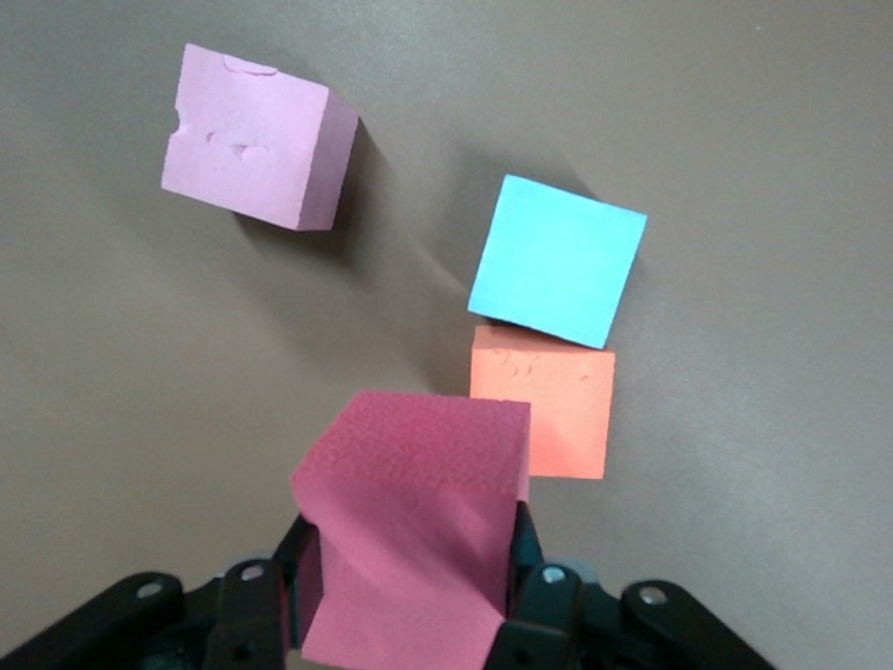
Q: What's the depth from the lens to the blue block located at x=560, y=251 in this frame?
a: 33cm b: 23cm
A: b
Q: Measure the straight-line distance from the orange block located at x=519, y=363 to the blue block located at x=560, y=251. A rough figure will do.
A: 5cm
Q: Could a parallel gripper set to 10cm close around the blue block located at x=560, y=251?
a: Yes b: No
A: a
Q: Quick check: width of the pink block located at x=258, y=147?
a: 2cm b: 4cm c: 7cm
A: c
